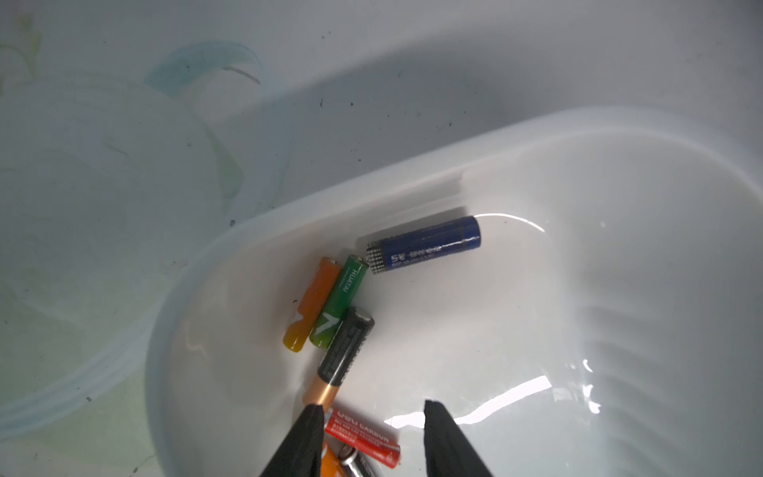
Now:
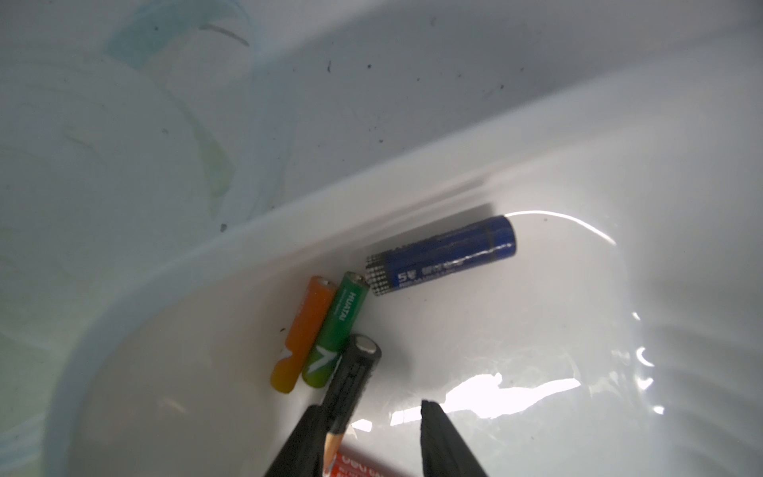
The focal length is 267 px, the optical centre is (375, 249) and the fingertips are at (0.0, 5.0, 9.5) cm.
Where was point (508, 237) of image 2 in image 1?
[475, 232]
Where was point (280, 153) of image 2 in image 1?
[284, 165]
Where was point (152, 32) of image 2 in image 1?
[184, 69]
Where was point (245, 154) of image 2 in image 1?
[254, 166]
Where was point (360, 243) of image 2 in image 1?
[360, 233]
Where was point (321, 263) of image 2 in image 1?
[328, 247]
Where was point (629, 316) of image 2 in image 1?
[567, 298]
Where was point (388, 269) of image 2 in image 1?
[384, 252]
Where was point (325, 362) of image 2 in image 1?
[329, 326]
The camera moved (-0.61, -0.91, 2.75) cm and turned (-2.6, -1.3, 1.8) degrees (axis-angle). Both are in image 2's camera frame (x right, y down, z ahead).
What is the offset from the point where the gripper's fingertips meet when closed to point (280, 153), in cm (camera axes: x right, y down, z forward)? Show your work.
Match in image 1: (284, 165)
Lens distortion: small
With the camera's turn undone = (284, 165) rotated by (2.6, 1.3, -1.8) degrees = (287, 155)
Shift in x = 287 - 280 = 7 px, too small to triangulate
Estimated depth ≈ 9.7 cm
Right of the camera ≈ -3.4 cm
Down from the camera ≈ -3.2 cm
From the fingertips = (right, down, depth) - fingertips = (-3.4, -3.2, 9.7) - (0.0, 5.0, 9.5) = (-3.4, -8.2, 0.2) cm
Between the fingers? no
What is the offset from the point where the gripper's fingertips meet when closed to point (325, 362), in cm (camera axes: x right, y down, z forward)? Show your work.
Match in image 1: (329, 326)
Lens distortion: small
With the camera's turn undone = (329, 326) rotated by (2.6, 1.3, -1.8) degrees = (338, 314)
Shift in y = 314 - 362 = -48 px
Pixels from centre = 314 - 249 = 65 px
Depth = (focal length * move down - pixels from centre * move ahead) / shift = (267 * (-0.91) - 65 * 2.75) / (-48) = (-242.97 - 178.75) / (-48) = -421.72 / (-48) = 8.8 cm
Right of the camera ≈ -1.6 cm
Down from the camera ≈ 3.5 cm
From the fingertips = (right, down, depth) - fingertips = (-1.6, 3.5, 8.8) - (0.0, 5.0, 9.5) = (-1.6, -1.5, -0.7) cm
Between the fingers? maybe
